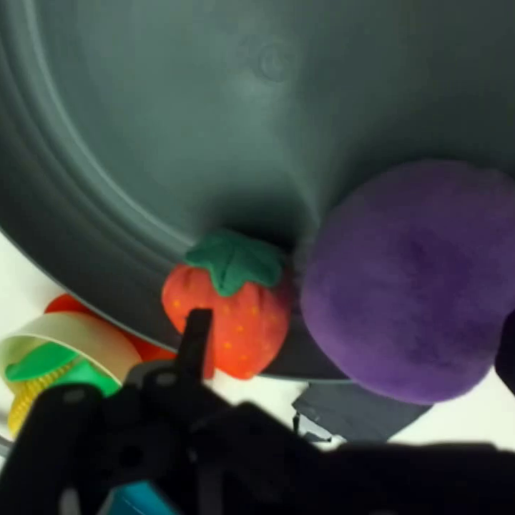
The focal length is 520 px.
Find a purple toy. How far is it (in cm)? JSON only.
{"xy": [429, 263], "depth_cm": 14.9}
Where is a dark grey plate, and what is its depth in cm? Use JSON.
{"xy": [143, 122], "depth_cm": 20.3}
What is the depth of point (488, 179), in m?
0.16
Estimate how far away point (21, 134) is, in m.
0.21
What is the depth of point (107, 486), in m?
0.11
